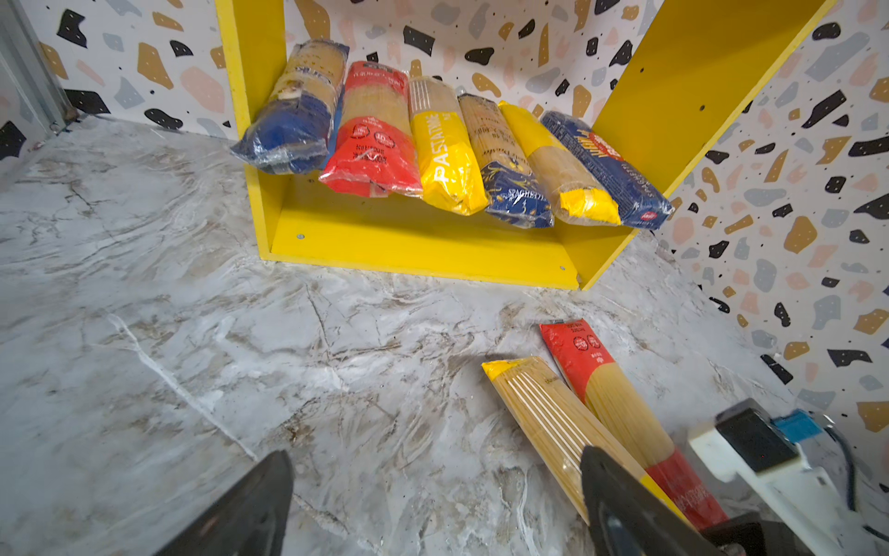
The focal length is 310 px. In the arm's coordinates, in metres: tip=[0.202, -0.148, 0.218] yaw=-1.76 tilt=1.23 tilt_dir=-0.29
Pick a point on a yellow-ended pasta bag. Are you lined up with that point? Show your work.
Yellow-ended pasta bag: at (538, 410)
Spot straight below the gripper: (358, 554)
Error right in the image ≈ 0.155 m
Error up in the image ≈ 0.105 m
Image right, in the arm's axes = (cos(yaw), sin(yaw)) = (cos(-1.76), sin(-1.76)) = (-0.188, -0.982)
Image up, in the arm's axes = (-sin(yaw), cos(yaw)) = (0.982, -0.188)
Move = error right × image right + error up × image up = 0.155 × (-0.188, -0.982) + 0.105 × (0.982, -0.188) = (0.074, -0.172) m
Goal = tip + move = (0.202, -0.148) + (0.074, -0.172) = (0.276, -0.320) m
Length of the move = √(0.074² + (-0.172)²) = 0.187 m
Lined up (within 0.02 m)? 0.187 ≥ 0.02, so no
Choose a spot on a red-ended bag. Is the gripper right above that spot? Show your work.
Red-ended bag: at (612, 385)
Spot straight below the gripper: (358, 554)
Error right in the image ≈ 0.281 m
Error up in the image ≈ 0.157 m
Image right, in the arm's axes = (cos(yaw), sin(yaw)) = (cos(-1.76), sin(-1.76)) = (-0.188, -0.982)
Image up, in the arm's axes = (-sin(yaw), cos(yaw)) = (0.982, -0.188)
Move = error right × image right + error up × image up = 0.281 × (-0.188, -0.982) + 0.157 × (0.982, -0.188) = (0.101, -0.305) m
Goal = tip + move = (0.202, -0.148) + (0.101, -0.305) = (0.303, -0.453) m
Length of the move = √(0.101² + (-0.305)²) = 0.321 m
Lined up (within 0.02 m)? 0.321 ≥ 0.02, so no
